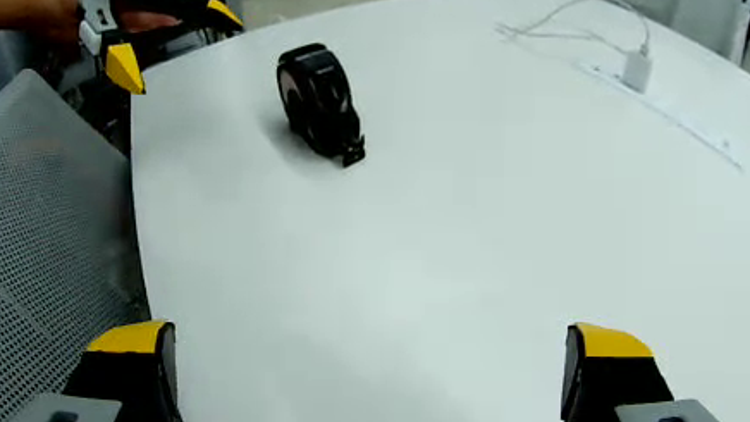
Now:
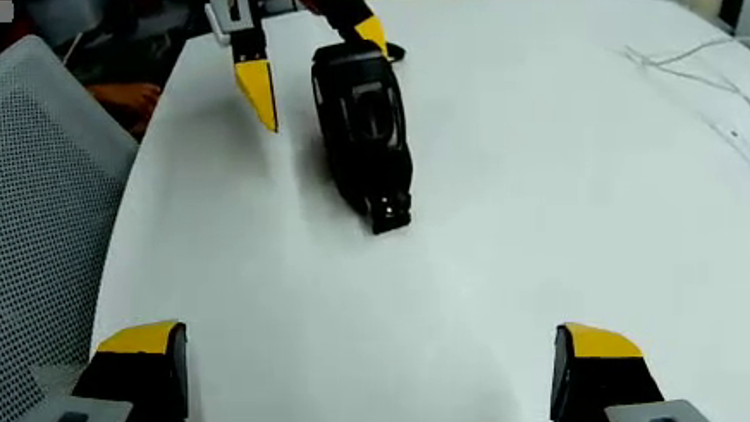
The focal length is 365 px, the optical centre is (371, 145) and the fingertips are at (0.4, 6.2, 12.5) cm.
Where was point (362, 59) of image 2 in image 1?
[317, 54]
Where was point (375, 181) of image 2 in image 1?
[338, 131]
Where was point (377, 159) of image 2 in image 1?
[334, 120]
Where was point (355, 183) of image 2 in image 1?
[323, 136]
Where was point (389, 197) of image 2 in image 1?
[347, 142]
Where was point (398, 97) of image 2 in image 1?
[343, 75]
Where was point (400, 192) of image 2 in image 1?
[354, 137]
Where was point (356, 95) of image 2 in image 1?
[320, 75]
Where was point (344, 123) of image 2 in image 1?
[314, 94]
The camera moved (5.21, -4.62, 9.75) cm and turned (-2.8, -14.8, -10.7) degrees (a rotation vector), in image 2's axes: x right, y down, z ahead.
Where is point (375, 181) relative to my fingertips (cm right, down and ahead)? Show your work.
Match in image 1: (338, 131)
Lens distortion: small
Corrected for the turn = (338, 131) rotated by (2.8, 14.8, 10.7) degrees = (437, 116)
Parallax in y = 116 - 181 = -65 px
Pixels from centre = 116 - 145 = -29 px
Depth = (focal length · move down - pixels from centre · move ahead) / parallax = (365 · (-4.62) - (-29) · 9.75) / (-65) = (-1686.3 - (-282.75)) / (-65) = -1403.55 / (-65) = 21.6 cm
Right of the camera = (x - centre x) · depth / focal length = (375 - 371) · 21.6 / 365 = 0.2 cm
Down from the camera = (y - centre y) · depth / focal length = (181 - 145) · 21.6 / 365 = 2.1 cm
From the fingertips = (right, down, depth) - fingertips = (0.2, 2.1, 21.6) - (0.4, 6.2, 12.5) = (-0.2, -4.1, 9.1) cm
Is that point where the fingertips would close? no
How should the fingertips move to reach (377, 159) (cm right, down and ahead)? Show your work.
Match in image 1: (334, 120)
Lens distortion: small
Corrected for the turn = (334, 120) rotated by (2.8, 14.8, 10.7) degrees = (436, 104)
Parallax in x = 436 - 377 = 59 px
Pixels from centre = 436 - 371 = 65 px
Depth = (focal length · move right - pixels from centre · move ahead) / parallax = (365 · 5.21 - 65 · 9.75) / 59 = (1901.65 - 633.75) / 59 = 1267.9 / 59 = 21.5 cm
Right of the camera = (x - centre x) · depth / focal length = (377 - 371) · 21.5 / 365 = 0.4 cm
Down from the camera = (y - centre y) · depth / focal length = (159 - 145) · 21.5 / 365 = 0.8 cm
From the fingertips = (right, down, depth) - fingertips = (0.4, 0.8, 21.5) - (0.4, 6.2, 12.5) = (0.0, -5.4, 9.0) cm
Is that point where the fingertips would close? no
